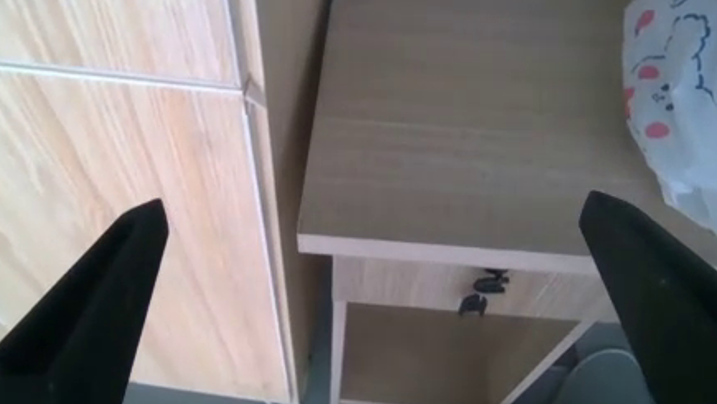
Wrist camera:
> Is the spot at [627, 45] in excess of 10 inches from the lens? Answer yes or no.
yes
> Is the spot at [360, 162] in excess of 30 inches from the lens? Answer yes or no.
no
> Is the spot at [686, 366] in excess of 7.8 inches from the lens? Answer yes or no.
no
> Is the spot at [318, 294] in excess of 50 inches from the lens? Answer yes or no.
no
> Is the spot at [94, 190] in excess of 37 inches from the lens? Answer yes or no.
no
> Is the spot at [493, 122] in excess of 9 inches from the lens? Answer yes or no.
yes
